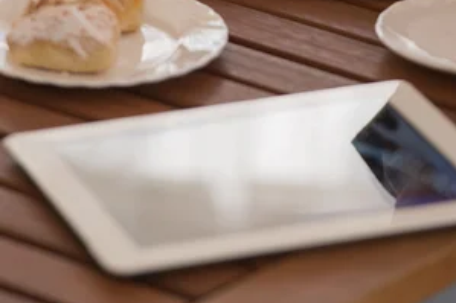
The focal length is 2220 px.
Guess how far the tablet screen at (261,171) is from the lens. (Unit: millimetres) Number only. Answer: 1038
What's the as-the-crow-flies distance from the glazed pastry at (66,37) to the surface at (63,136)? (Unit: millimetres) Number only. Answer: 68
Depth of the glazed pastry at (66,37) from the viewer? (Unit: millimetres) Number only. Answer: 1104
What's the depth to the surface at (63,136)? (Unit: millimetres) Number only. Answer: 1053
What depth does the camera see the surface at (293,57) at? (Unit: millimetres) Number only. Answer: 1160
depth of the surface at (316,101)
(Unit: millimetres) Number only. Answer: 1104
